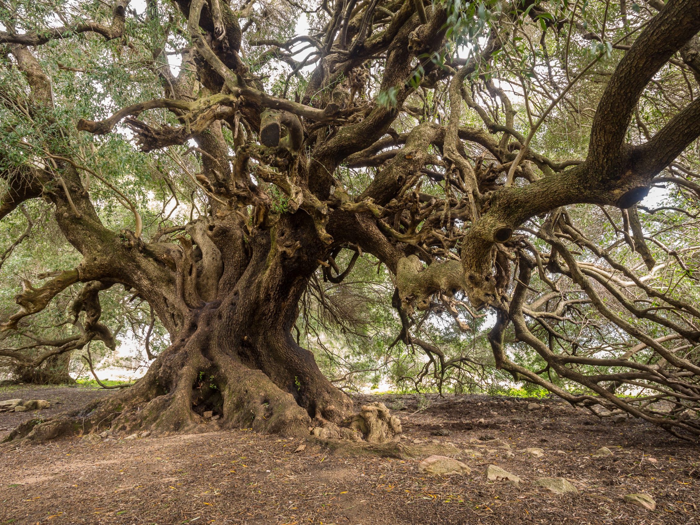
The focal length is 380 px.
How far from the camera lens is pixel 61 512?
2207 millimetres

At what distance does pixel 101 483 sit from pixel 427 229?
12.1ft

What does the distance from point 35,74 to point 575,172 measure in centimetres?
642

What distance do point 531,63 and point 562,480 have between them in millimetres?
3451

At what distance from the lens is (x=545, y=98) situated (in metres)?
5.70

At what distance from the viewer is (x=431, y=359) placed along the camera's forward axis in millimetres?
7316

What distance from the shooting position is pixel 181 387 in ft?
14.8

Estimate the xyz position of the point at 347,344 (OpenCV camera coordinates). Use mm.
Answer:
(-49, 1885, 8790)

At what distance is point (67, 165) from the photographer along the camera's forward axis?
5.36 metres

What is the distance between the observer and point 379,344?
772 centimetres

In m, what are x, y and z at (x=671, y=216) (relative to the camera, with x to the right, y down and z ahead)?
(4.24, -0.61, 4.88)

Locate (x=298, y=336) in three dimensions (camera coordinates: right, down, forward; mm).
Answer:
(-942, 1360, 7123)

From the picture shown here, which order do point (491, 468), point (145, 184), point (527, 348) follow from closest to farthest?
point (491, 468) < point (145, 184) < point (527, 348)

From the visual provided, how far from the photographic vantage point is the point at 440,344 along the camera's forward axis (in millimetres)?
8129

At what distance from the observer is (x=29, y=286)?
530cm

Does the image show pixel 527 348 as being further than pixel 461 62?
Yes

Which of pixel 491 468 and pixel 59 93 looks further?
pixel 59 93

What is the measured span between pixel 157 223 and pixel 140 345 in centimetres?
366

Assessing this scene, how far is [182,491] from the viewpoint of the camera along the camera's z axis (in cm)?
244

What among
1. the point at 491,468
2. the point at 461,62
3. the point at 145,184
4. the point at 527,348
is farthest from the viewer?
the point at 527,348

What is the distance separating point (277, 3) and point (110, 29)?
3212mm

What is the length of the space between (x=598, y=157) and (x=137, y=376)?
759 inches

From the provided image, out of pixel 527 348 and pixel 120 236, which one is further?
pixel 527 348
